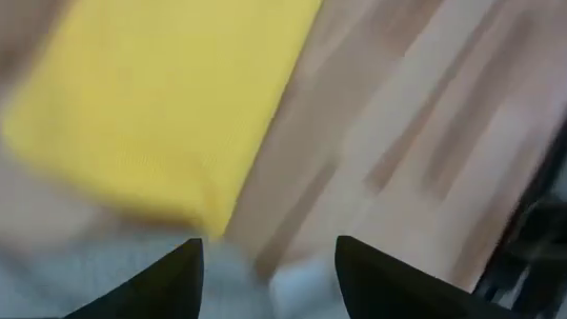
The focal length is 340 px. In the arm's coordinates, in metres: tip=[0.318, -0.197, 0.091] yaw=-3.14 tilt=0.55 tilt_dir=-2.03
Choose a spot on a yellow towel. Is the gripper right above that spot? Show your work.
Yellow towel: pixel (139, 114)
Where the gripper would land: (216, 247)
Offset right in the picture ≈ -0.044 m
Offset up in the picture ≈ 0.079 m
Picture right, in the arm's axes = (cos(yaw), sin(yaw)) = (cos(-3.14), sin(-3.14)) = (-1.000, -0.002)
Picture up, in the arm's axes = (-sin(yaw), cos(yaw)) = (0.002, -1.000)
Move = offset right × picture right + offset up × picture up = -0.044 × (-1.000, -0.002) + 0.079 × (0.002, -1.000) = (0.044, -0.079) m
Target = tip + move = (0.318, -0.197) + (0.044, -0.079) = (0.362, -0.276) m
Length of the move = √(0.044² + (-0.079)²) = 0.090 m
Lined up (within 0.02 m)? 0.090 ≥ 0.02, so no
